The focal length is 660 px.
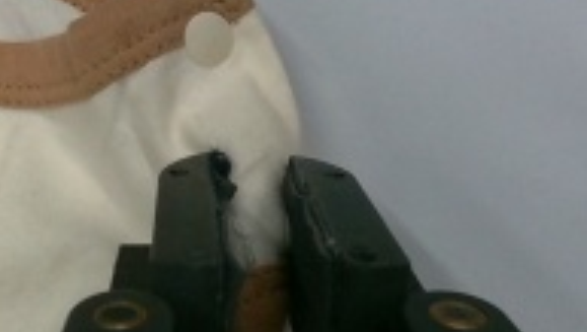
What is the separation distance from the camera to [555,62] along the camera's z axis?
0.137m

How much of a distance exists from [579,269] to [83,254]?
0.086 metres

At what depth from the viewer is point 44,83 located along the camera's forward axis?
10.1 cm

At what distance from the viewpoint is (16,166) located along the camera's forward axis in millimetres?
95

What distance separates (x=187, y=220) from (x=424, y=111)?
63mm

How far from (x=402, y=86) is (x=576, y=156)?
34mm

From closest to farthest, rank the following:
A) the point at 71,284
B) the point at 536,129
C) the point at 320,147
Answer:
the point at 71,284
the point at 320,147
the point at 536,129

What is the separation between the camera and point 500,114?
0.132 metres

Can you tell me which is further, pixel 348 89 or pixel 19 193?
pixel 348 89

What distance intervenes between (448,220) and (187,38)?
5.7 centimetres

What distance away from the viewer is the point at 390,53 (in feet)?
0.439

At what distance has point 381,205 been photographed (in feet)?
0.404

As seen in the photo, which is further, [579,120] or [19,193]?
[579,120]

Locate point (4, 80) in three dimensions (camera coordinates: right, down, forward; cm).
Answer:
(-4.6, -1.4, 10.1)

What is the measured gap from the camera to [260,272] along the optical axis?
94 mm

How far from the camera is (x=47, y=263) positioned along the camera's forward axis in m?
0.090

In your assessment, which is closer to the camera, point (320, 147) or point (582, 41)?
point (320, 147)

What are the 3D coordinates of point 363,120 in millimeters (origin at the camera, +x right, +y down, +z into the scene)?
(13, -9, 128)

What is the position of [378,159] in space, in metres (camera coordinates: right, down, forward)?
(0.015, -0.001, 0.126)

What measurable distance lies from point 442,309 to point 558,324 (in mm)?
53

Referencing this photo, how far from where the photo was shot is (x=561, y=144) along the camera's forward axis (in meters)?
0.132

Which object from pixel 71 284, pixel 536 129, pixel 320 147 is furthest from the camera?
pixel 536 129
